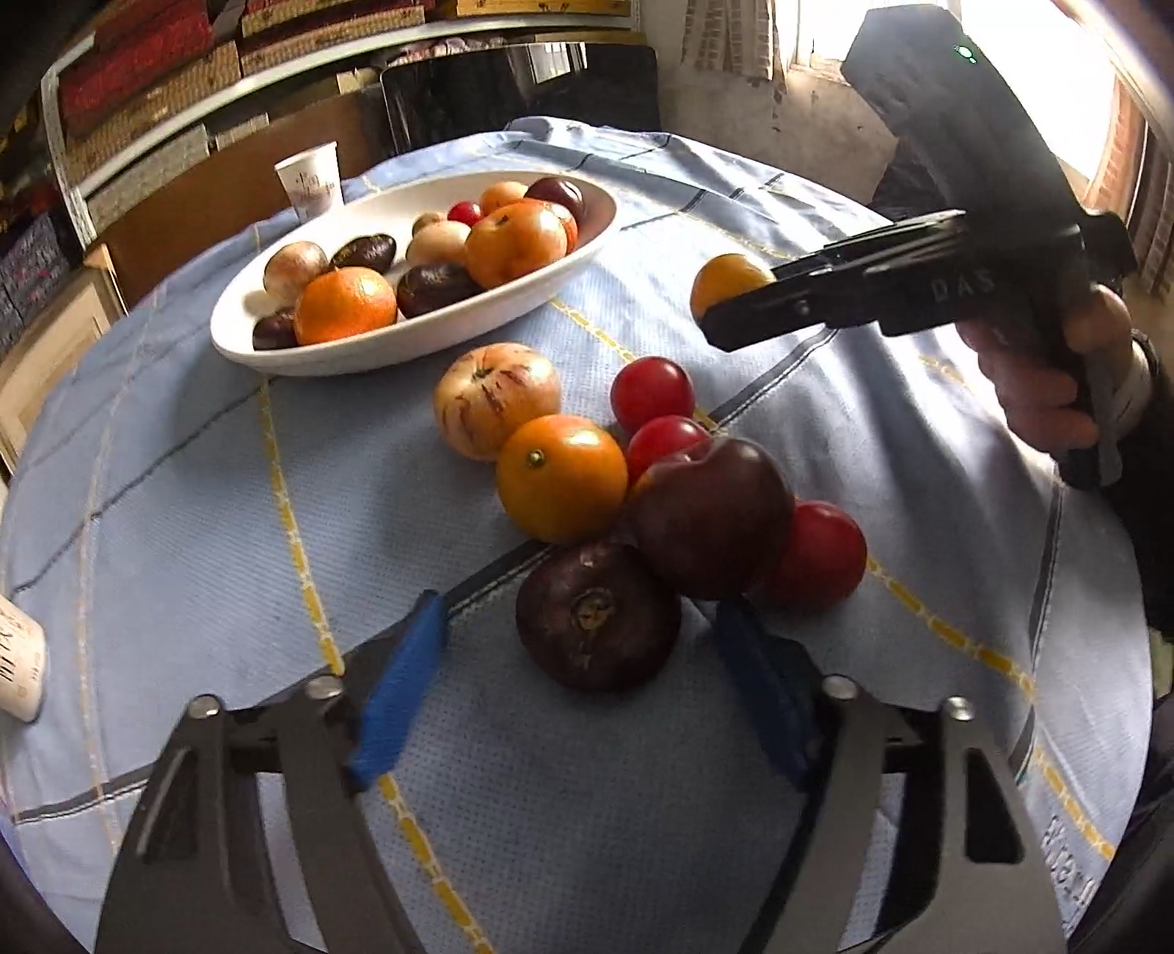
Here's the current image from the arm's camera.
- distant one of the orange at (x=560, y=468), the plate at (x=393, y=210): plate
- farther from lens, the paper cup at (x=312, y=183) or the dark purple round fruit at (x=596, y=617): paper cup
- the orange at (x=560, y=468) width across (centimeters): 3.6
